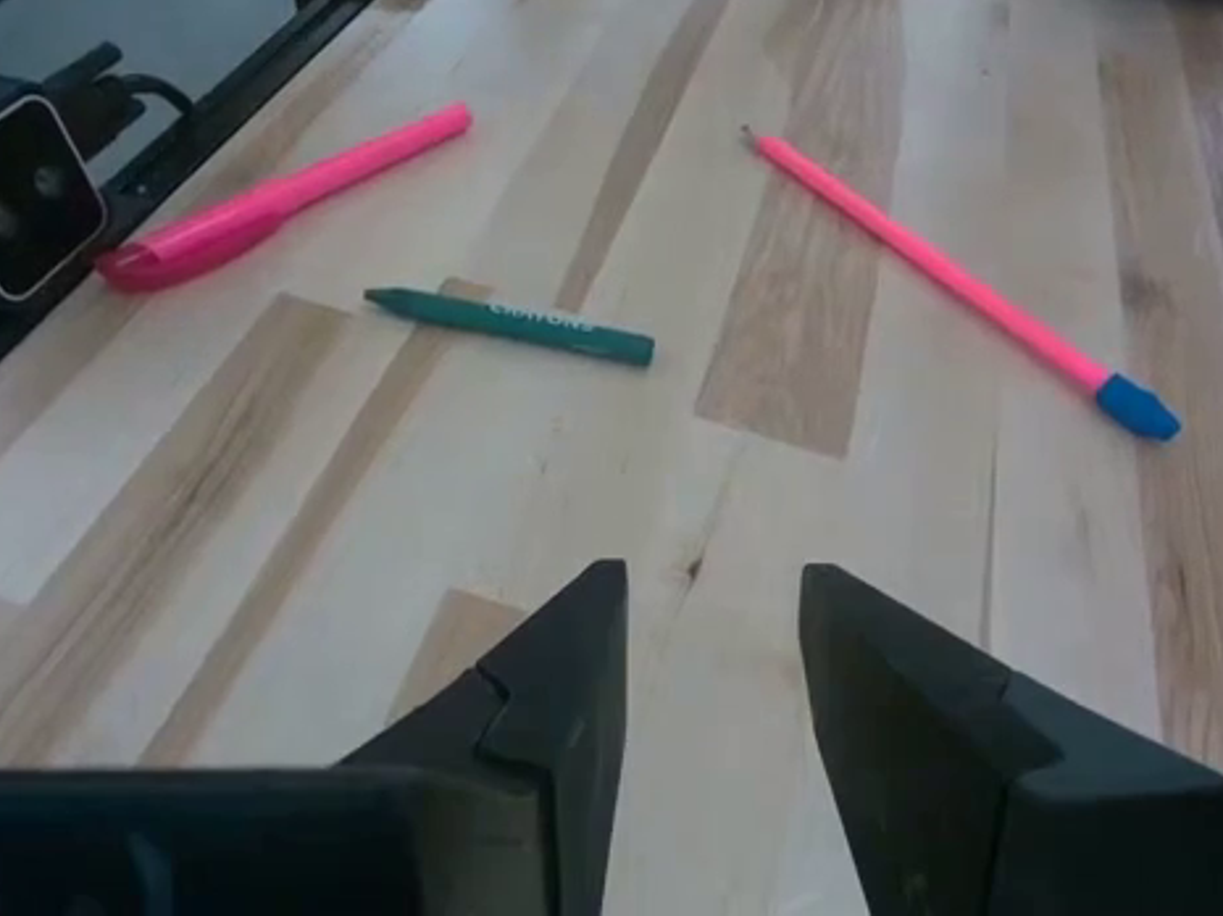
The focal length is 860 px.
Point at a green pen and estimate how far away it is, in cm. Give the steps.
Position in the image: (543, 327)
Edges: (366, 292), (652, 351)
Size in the image = √((652 − 366)² + (351 − 292)²) = 292 px
Physical size ≈ 8.9 cm
Distance from the camera = focal length × physical size ÷ size in the image = 860 × 8.9 ÷ 292 = 26.2 cm
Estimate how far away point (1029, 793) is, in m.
0.056
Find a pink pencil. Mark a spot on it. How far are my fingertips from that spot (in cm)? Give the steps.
Where the fingertips would meet: pixel (717, 594), depth ≈ 10.9 cm
Pink pencil: pixel (1127, 401), depth ≈ 26.6 cm
Ahead = object depth − fingertip depth = 26.6 − 10.9 = 15.7 cm
Right of the fingertips ≈ 14.4 cm
Down from the fingertips ≈ -3.3 cm
Straight-line distance = √(ahead² + right² + down²) = √(15.7² + 14.4² + (-3.3)²) = 21.6 cm
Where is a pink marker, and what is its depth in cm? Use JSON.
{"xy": [203, 240], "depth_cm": 25.8}
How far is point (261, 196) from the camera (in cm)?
27.2
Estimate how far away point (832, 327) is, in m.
0.279
